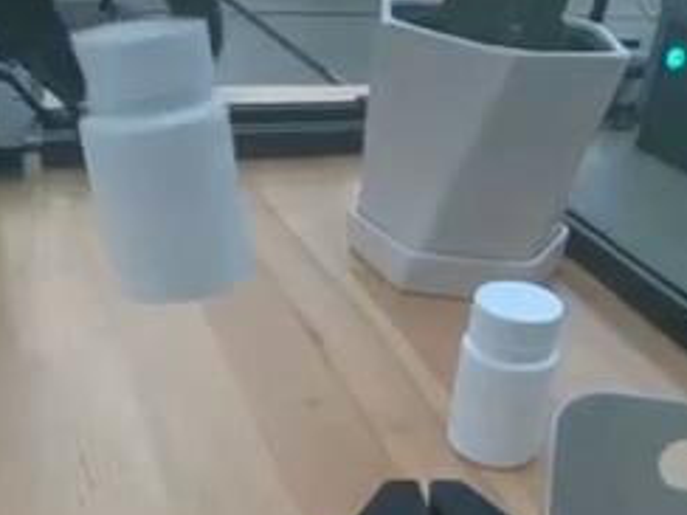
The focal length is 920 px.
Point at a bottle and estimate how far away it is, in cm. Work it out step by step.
Pixel: (499, 415)
Edge pixels: (491, 466), (520, 283)
Span in pixels = √((520 − 491)² + (466 − 283)²) = 185 px
Physical span ≈ 7.8 cm
Depth = focal length × physical span / span in pixels = 920 × 7.8 / 185 = 38.8 cm
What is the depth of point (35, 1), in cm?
23.6
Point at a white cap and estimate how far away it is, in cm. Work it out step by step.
Pixel: (519, 310)
Edge pixels: (471, 320), (561, 320)
Span in pixels = 561 − 471 = 90 px
Physical span ≈ 3.5 cm
Depth = focal length × physical span / span in pixels = 920 × 3.5 / 90 = 35.8 cm
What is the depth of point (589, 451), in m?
0.293
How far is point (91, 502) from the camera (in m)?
0.346
